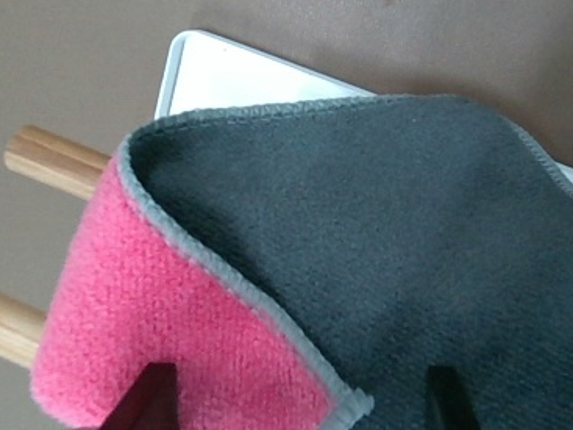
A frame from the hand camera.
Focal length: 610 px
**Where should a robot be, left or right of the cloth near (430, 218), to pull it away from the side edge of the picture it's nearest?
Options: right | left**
left

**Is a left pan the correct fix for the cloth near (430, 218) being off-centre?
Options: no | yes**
no

